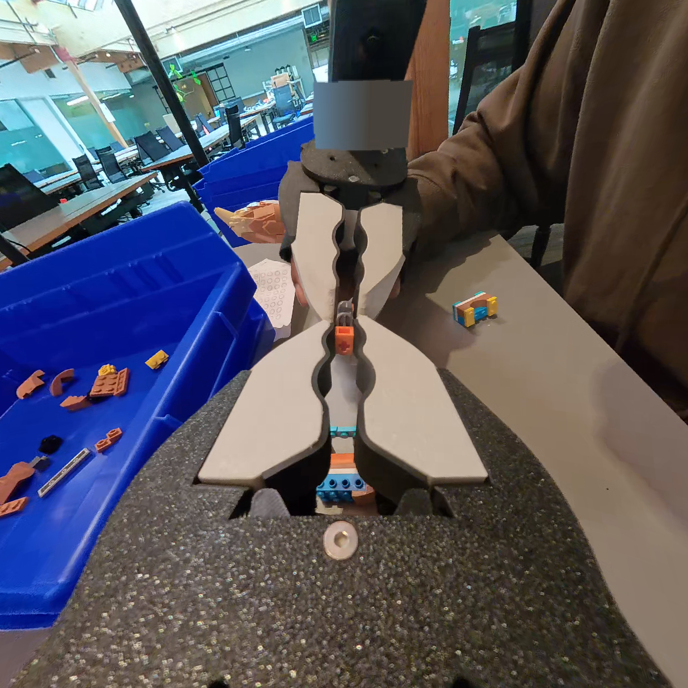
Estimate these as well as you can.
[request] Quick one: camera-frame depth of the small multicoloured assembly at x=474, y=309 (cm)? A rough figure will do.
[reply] It's 26 centimetres away.
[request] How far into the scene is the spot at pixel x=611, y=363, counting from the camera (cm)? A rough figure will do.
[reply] Roughly 21 centimetres.
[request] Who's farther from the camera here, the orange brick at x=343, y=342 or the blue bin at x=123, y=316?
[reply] the blue bin
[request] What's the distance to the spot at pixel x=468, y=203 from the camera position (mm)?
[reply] I'd estimate 320 millimetres.
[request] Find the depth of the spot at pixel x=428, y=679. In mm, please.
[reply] It's 36 millimetres away.
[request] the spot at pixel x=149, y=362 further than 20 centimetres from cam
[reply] Yes
